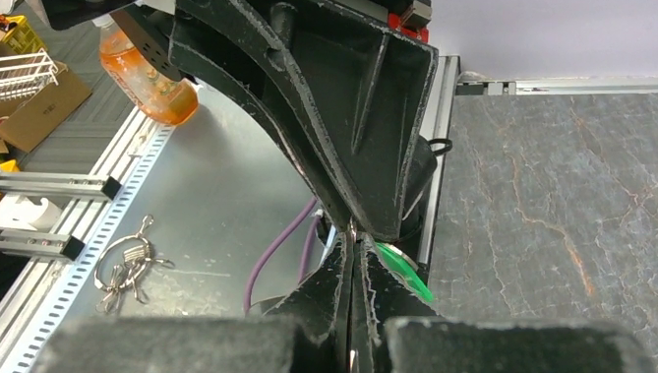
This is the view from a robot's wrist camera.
Operator: Estimate the real-world distance between pixel (348, 138) and pixel (517, 207). Roughly is fine.
Robot: 39 centimetres
Operator: Estimate the real-world distance between pixel (245, 137) and pixel (210, 180). Roughly is fine.
Robot: 9 centimetres
Operator: Estimate the real-world distance between pixel (59, 42) and pixel (584, 123). Roughly is fine.
Robot: 335 centimetres
Operator: Do you think pixel (291, 30) or pixel (210, 180) is closer to the camera?
Robot: Pixel (291, 30)
Operator: Which is the more faraway one, pixel (245, 137) or pixel (348, 138)?
Robot: Pixel (245, 137)
Operator: Is pixel (59, 42) farther from the camera than pixel (517, 207)? Return a boolean.
Robot: True
Operator: Distance of pixel (584, 123) from the lens? Roughly is fine.
Robot: 53 centimetres
